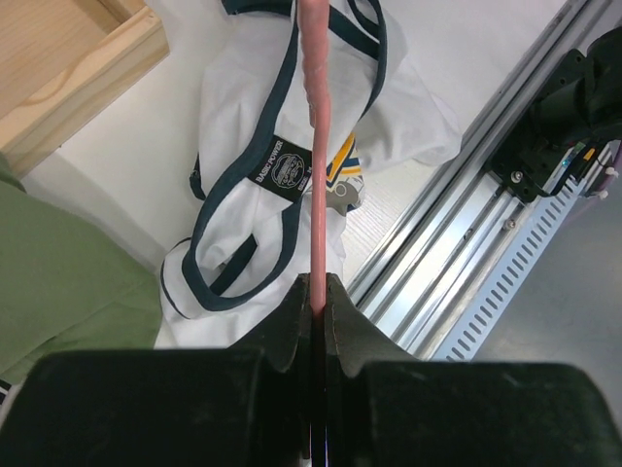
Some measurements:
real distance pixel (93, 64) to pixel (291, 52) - 16 centimeters.
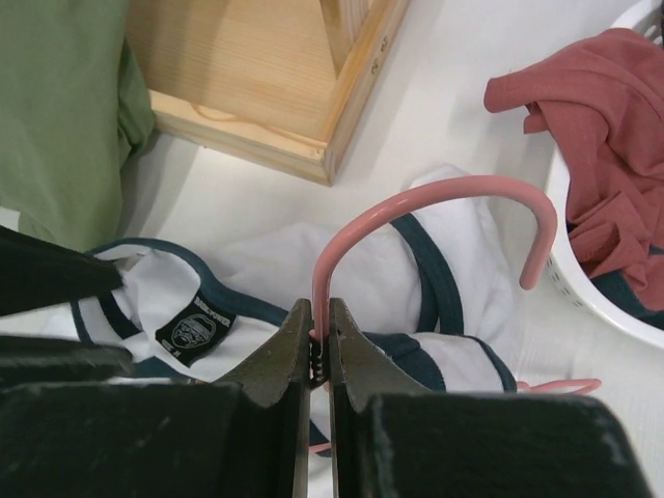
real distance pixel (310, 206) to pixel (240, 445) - 33 centimeters.
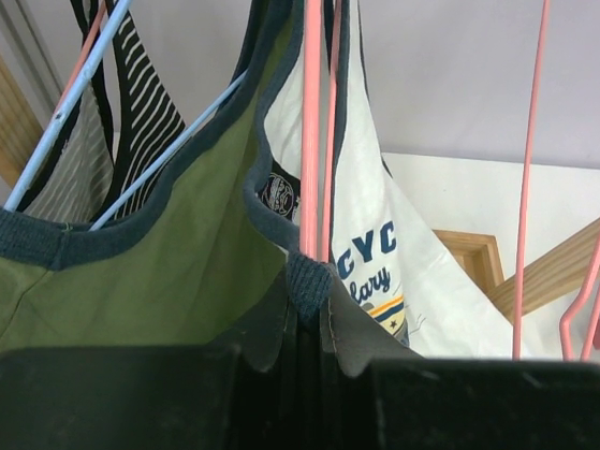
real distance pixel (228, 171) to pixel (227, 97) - 5 centimeters.
